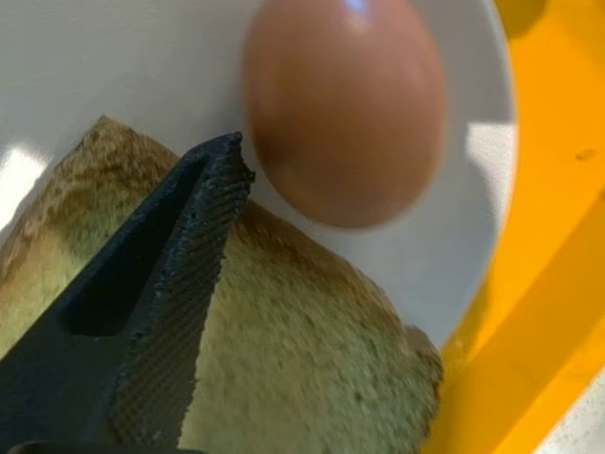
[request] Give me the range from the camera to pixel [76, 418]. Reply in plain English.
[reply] In camera coordinates, pixel [76, 418] has a depth of 7.1 centimeters.
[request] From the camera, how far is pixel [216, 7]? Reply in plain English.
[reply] The depth at pixel [216, 7] is 12.6 centimeters.
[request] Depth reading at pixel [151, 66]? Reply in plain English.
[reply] Pixel [151, 66] sits 12.9 centimeters from the camera.
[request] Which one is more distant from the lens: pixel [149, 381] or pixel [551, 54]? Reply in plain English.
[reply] Between pixel [149, 381] and pixel [551, 54], the one lying at greater depth is pixel [551, 54].
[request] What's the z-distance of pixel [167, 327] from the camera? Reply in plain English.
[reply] Looking through the camera, pixel [167, 327] is about 9.0 centimeters away.
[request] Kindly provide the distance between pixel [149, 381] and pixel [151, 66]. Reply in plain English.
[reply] The straight-line distance between pixel [149, 381] and pixel [151, 66] is 7.0 centimeters.
